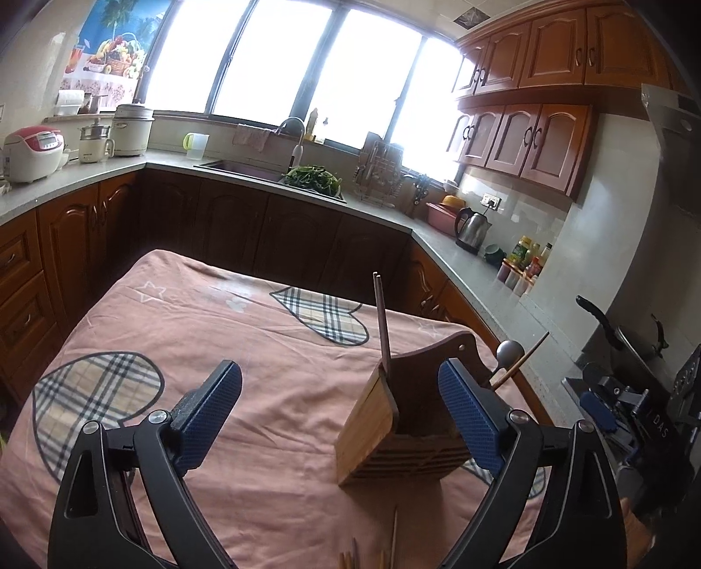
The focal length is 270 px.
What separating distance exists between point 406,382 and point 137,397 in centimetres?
29.4

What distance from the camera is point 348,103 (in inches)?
63.16

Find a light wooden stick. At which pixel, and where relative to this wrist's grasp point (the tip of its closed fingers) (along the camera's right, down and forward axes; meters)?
(522, 361), offset (0.199, 0.046, 0.104)

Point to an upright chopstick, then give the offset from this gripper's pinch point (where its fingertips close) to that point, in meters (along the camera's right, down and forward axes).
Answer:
(382, 322), offset (0.035, -0.008, 0.076)

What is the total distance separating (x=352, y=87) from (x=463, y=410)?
2.081 metres

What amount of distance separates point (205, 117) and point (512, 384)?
2212 mm

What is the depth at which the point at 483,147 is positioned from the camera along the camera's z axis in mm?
1209

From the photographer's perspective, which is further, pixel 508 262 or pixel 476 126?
pixel 476 126

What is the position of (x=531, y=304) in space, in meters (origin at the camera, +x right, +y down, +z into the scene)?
(0.723, 0.065, 0.820)

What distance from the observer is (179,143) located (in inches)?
56.71

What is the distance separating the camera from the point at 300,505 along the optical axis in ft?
0.658

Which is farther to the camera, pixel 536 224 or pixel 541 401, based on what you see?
pixel 536 224

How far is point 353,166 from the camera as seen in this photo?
162.9 cm

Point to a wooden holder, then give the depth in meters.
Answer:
(386, 431), 0.182 meters

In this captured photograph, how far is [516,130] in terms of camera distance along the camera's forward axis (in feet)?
3.075

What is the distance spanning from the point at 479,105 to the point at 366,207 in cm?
101.1

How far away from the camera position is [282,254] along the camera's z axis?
4.359ft

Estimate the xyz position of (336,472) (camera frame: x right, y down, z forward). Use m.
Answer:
(-0.001, 0.204, 0.248)

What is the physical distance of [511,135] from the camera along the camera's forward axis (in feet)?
3.197

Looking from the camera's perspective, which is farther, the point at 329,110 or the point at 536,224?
the point at 329,110
